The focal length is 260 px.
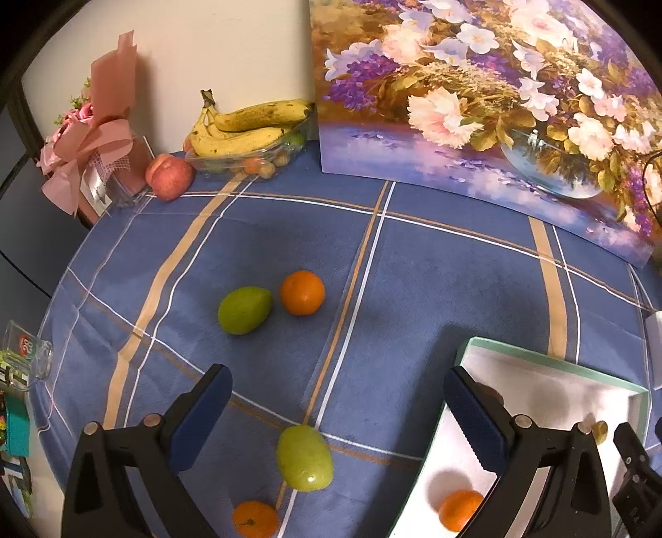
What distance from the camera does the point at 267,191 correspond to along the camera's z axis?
316 millimetres

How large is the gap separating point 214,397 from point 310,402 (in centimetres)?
11.6

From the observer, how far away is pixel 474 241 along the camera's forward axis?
0.241m

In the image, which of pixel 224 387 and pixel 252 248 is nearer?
pixel 224 387

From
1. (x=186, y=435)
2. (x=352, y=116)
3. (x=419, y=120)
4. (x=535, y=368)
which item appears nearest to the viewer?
(x=186, y=435)

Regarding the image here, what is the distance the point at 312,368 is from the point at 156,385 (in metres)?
0.168

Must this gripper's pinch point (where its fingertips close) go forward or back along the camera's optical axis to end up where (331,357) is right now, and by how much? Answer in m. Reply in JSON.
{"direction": "forward", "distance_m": 0.072}

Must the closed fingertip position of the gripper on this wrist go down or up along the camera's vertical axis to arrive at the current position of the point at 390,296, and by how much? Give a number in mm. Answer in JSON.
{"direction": "up", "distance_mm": 30}

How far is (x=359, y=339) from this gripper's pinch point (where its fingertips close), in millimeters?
80

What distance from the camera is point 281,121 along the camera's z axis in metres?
0.283

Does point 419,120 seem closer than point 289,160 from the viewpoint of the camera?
Yes

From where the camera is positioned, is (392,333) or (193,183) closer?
(392,333)

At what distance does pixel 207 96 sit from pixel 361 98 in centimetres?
26.6

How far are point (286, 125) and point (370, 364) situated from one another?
0.320 metres

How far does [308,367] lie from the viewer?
0.202 m

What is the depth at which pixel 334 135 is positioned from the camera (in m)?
0.279

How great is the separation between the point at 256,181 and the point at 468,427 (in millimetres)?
370

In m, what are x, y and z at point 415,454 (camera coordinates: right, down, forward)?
(0.061, 0.124, 0.158)

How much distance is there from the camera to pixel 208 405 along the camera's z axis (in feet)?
0.260

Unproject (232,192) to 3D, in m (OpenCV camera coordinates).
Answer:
(-0.148, -0.143, 0.329)

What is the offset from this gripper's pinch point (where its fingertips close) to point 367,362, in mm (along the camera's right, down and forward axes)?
(26, 23, 67)

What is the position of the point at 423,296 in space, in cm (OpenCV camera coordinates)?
(7.9, 0.5, 21.7)

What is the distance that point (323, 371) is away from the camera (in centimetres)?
19.9

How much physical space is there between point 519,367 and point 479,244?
0.440ft

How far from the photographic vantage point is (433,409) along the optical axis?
173mm

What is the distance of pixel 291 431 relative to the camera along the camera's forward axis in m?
0.154

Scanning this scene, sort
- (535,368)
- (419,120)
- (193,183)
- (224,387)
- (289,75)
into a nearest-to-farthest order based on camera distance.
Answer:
1. (224,387)
2. (535,368)
3. (419,120)
4. (289,75)
5. (193,183)
